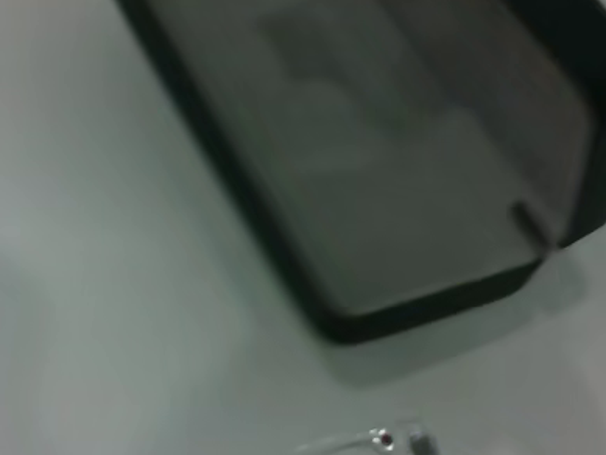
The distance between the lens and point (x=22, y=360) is 11.9 inches.
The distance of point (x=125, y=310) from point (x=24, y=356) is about 1.4 inches.
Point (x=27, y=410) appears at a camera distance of 11.6 inches.
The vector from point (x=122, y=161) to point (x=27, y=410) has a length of 3.9 inches.
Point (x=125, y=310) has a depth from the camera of 12.4 inches.
